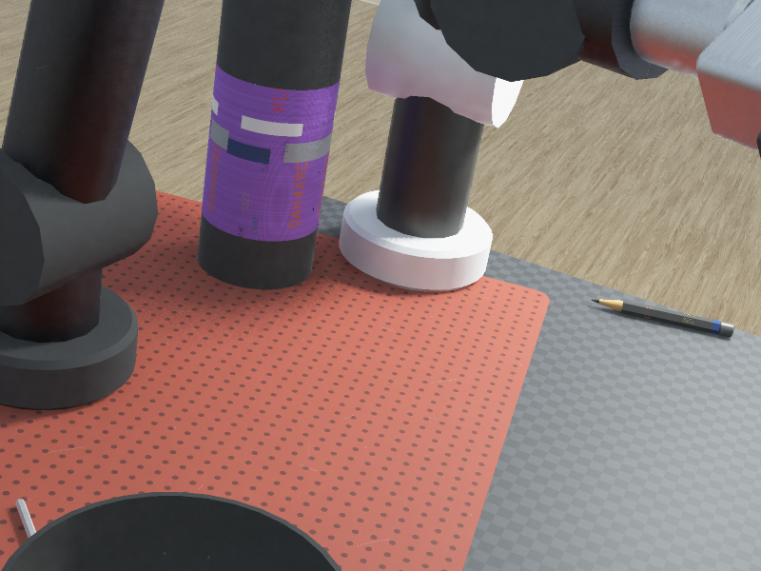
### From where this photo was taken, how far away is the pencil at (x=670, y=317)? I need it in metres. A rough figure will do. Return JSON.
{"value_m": 0.96}

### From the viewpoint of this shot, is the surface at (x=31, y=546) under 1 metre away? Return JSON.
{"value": true}

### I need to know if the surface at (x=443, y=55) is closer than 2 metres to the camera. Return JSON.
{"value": true}

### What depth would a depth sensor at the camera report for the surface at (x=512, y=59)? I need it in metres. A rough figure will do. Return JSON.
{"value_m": 0.59}

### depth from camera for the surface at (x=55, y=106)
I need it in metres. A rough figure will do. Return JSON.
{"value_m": 0.66}

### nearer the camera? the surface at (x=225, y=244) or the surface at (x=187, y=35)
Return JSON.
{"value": "surface at (x=225, y=244)"}

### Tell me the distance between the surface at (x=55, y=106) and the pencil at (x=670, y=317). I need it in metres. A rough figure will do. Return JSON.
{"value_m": 0.51}

